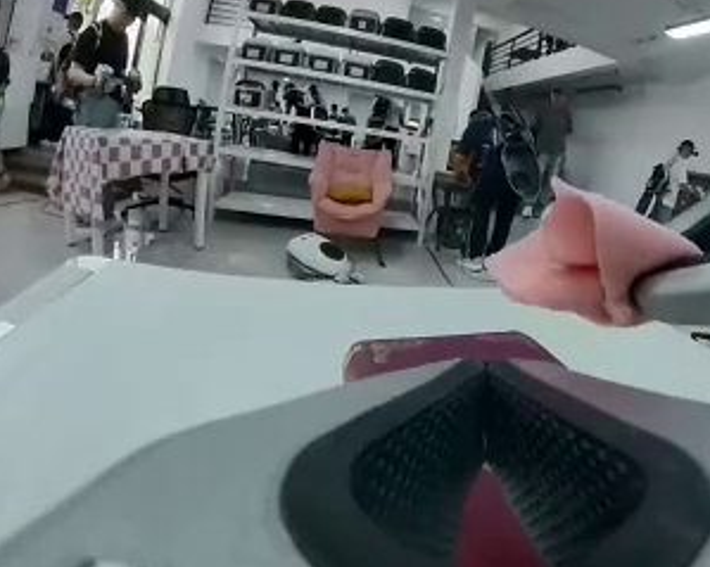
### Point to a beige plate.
This image doesn't seem to have a beige plate in it.

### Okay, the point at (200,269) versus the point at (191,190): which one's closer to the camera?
The point at (200,269).

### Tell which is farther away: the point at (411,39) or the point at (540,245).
The point at (411,39).

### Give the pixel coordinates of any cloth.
(568,257)

